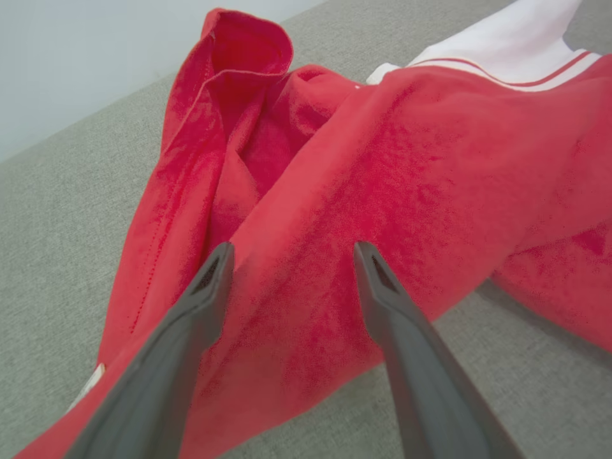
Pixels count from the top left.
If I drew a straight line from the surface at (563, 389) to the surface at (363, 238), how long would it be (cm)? 10.5 cm.
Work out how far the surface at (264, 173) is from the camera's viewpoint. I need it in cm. 17.6 cm.
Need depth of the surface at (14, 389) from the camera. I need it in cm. 13.9 cm.
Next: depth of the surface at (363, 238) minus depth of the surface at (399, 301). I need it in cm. 4.2 cm.
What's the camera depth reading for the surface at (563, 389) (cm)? 12.5 cm.
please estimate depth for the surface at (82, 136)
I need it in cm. 25.2 cm.
